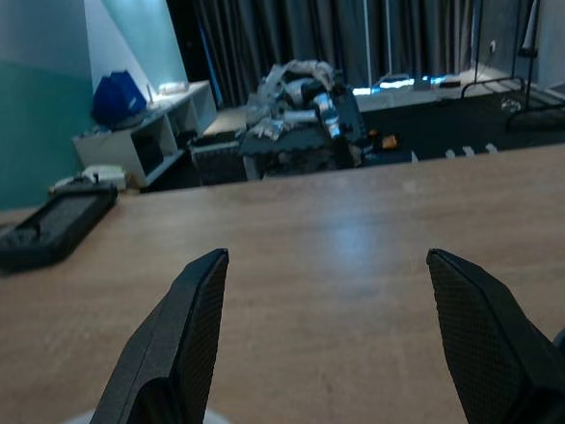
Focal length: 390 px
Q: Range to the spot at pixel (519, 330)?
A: 0.072 metres from the camera.
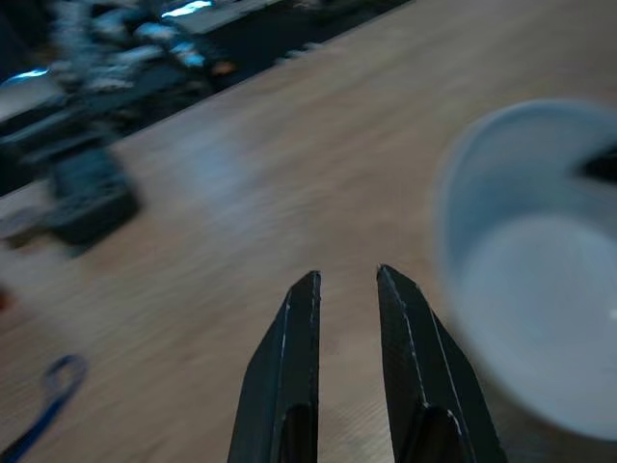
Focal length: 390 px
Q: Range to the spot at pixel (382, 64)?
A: 0.515 metres from the camera.
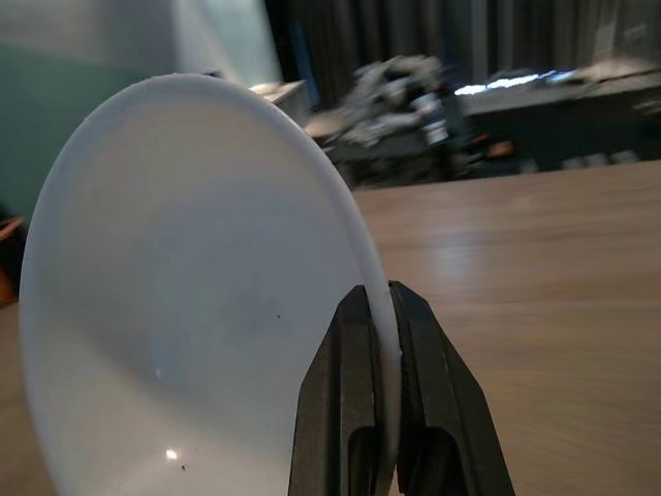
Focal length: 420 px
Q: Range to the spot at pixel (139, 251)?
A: 0.154 metres from the camera.
